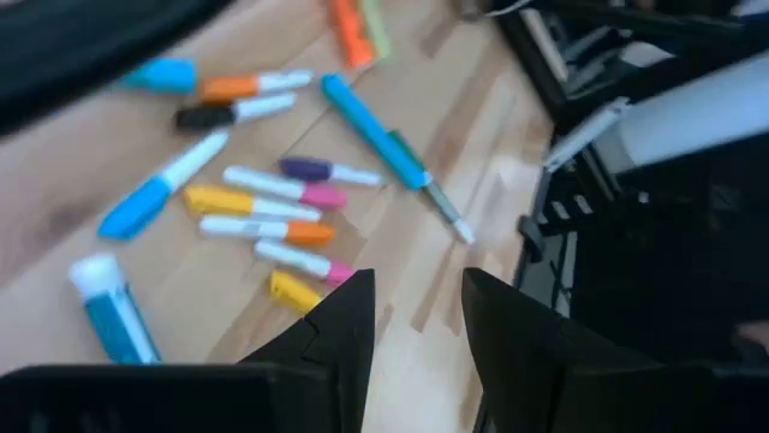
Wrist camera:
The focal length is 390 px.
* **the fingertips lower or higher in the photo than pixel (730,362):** higher
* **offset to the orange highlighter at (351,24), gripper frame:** 0.041m to the left / 0.099m up / 0.269m forward
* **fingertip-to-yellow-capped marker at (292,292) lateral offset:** 0.069m to the left
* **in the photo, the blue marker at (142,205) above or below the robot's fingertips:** above
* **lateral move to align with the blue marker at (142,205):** 0.131m to the left
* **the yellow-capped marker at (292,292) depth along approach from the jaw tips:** 0.115m
